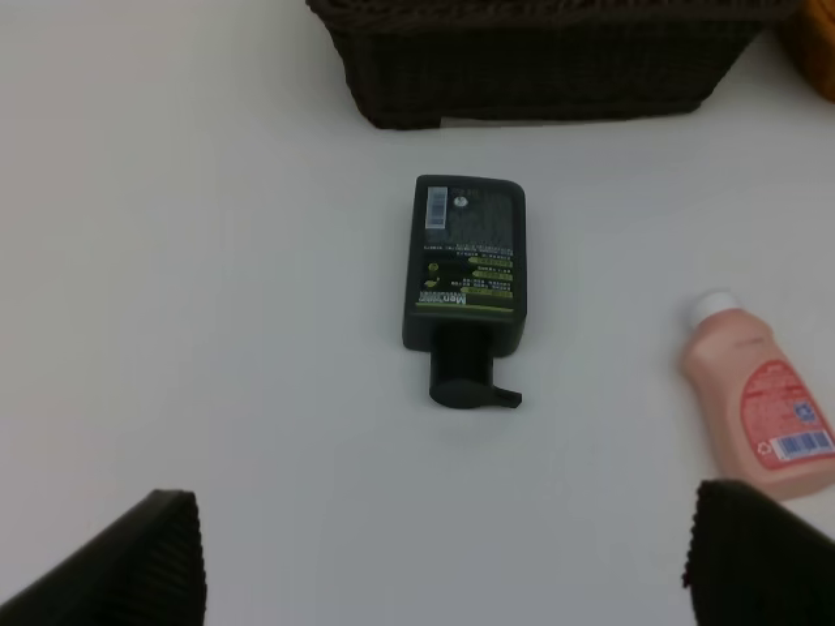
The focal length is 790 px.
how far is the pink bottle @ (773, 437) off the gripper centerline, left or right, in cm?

Right by 16.1 centimetres.

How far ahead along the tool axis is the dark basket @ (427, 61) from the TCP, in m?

Roughly 0.390 metres.

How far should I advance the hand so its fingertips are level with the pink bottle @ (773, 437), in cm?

Roughly 21.8 centimetres.

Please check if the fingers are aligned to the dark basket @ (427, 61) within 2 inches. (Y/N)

Y.

